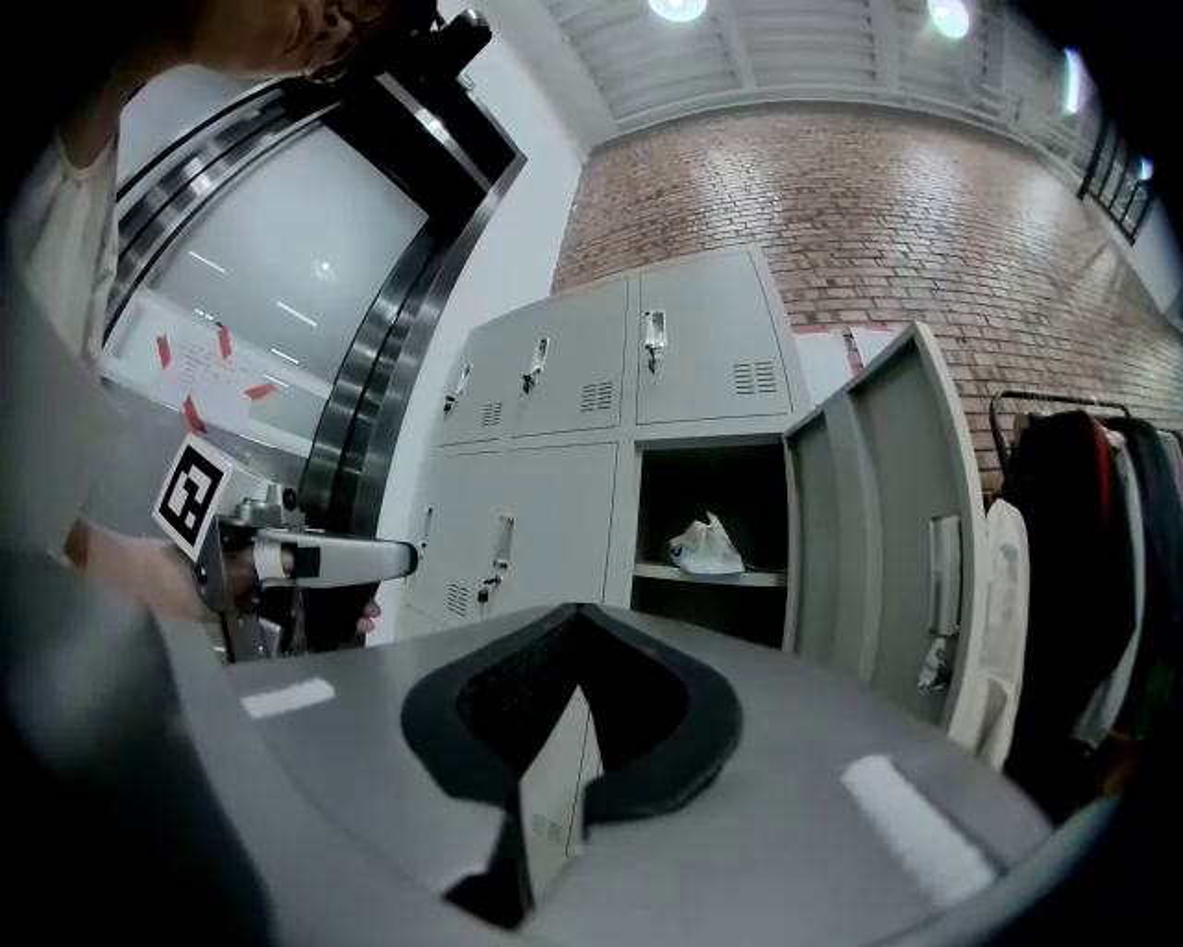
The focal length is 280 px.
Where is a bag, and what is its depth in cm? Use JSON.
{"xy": [707, 542], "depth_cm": 40.8}
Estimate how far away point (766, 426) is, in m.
0.39
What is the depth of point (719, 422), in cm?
42.7
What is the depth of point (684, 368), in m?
0.48
